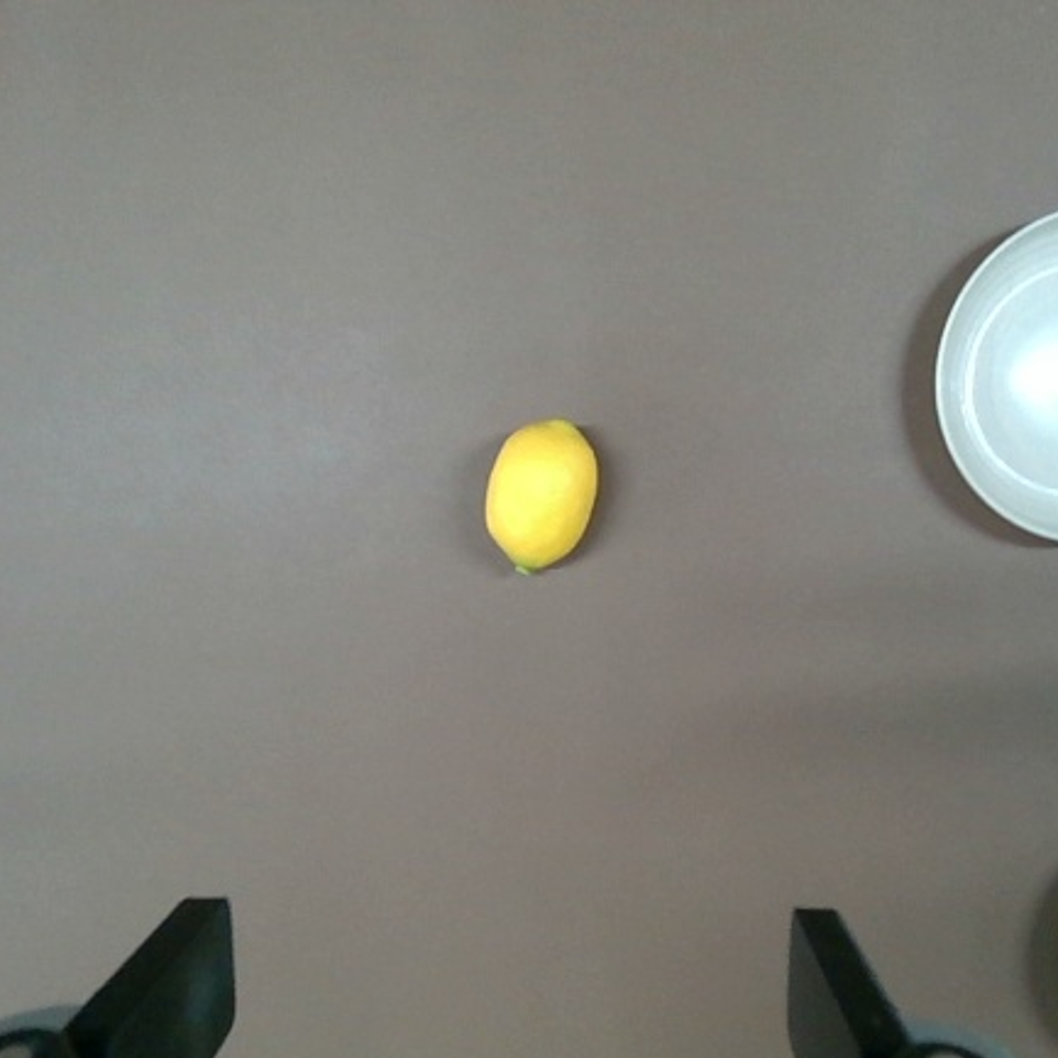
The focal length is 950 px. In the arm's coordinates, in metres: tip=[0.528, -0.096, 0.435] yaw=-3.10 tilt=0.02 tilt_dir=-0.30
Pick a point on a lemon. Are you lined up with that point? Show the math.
Lemon: pixel (546, 465)
Spot straight below the gripper: (570, 638)
Gap right in the image: about -0.010 m
Gap up in the image: about 0.105 m
Image right, in the arm's axes = (cos(yaw), sin(yaw)) = (cos(-3.10), sin(-3.10)) = (-0.999, -0.042)
Image up, in the arm's axes = (-sin(yaw), cos(yaw)) = (0.042, -0.999)
Move = gap right * image right + gap up * image up = -0.010 * (-0.999, -0.042) + 0.105 * (0.042, -0.999) = (0.014, -0.104) m
New position = tip + move = (0.528, -0.096) + (0.014, -0.104) = (0.542, -0.200) m
Length of the move = sqrt(0.014^2 + (-0.104)^2) = 0.105 m
Lined up (within 0.02 m)? 0.105 >= 0.02, so no
